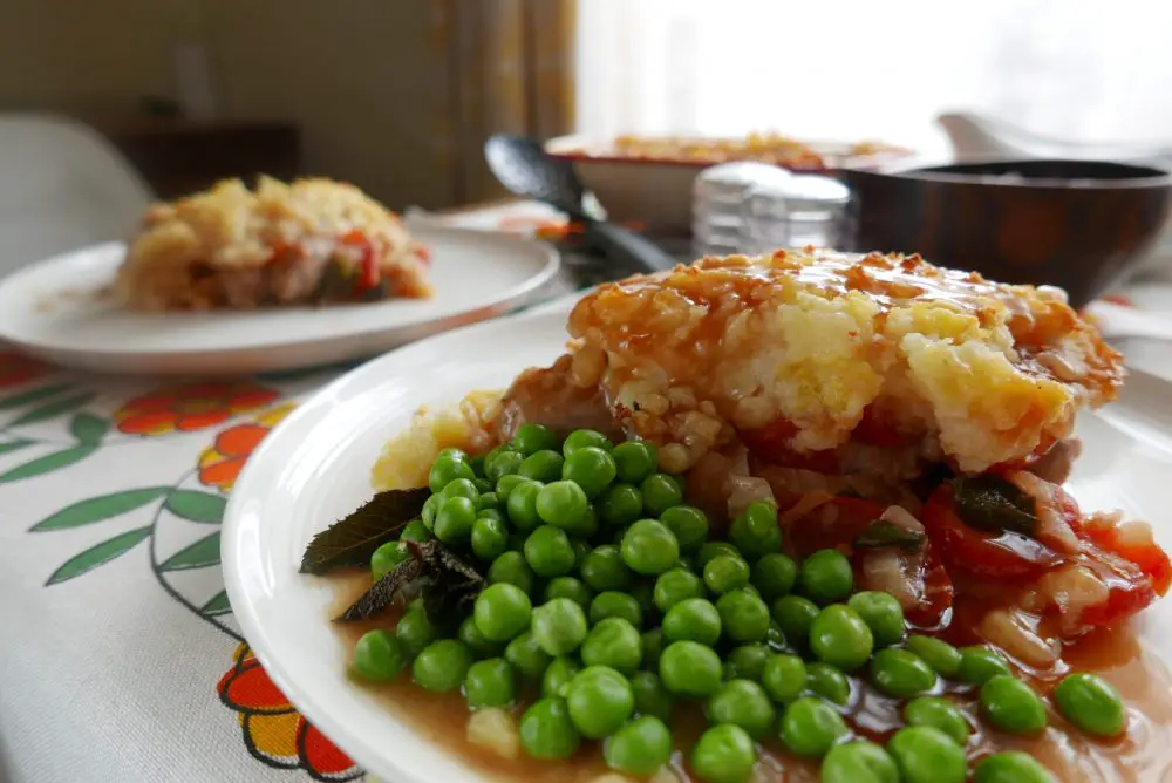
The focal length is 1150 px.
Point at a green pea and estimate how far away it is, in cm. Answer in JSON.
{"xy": [743, 707], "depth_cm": 19.4}
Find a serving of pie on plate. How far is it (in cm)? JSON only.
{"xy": [270, 250], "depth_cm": 40.8}
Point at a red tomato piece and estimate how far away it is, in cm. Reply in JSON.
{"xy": [983, 545], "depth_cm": 23.1}
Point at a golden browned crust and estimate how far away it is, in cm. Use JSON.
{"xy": [840, 361], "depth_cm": 23.3}
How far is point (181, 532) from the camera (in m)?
0.259
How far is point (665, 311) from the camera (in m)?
0.246
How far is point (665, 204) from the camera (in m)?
0.481
